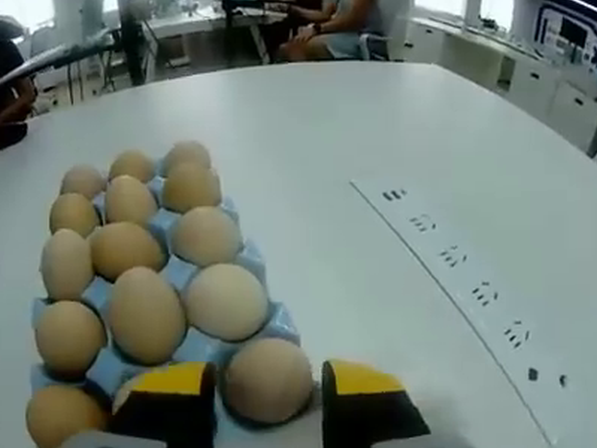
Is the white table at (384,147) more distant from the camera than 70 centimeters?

No.

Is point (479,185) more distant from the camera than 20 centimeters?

Yes.

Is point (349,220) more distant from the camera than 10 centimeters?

Yes.

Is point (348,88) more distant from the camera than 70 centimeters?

No.

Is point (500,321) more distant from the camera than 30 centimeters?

No.

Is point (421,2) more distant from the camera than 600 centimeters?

No.

